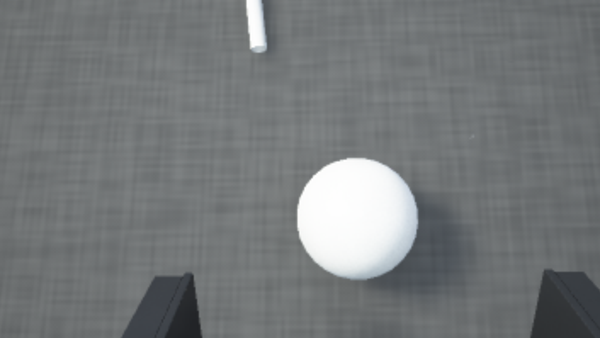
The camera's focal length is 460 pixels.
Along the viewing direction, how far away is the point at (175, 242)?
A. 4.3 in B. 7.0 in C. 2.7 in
B.
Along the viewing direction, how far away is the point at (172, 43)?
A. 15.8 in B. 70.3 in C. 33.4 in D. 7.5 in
D.
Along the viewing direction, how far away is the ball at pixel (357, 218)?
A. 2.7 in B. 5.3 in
B.
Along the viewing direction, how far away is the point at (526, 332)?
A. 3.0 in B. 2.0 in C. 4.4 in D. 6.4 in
D.
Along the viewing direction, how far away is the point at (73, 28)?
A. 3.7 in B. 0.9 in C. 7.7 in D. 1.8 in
C.
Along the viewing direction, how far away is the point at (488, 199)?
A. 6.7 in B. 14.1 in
A.
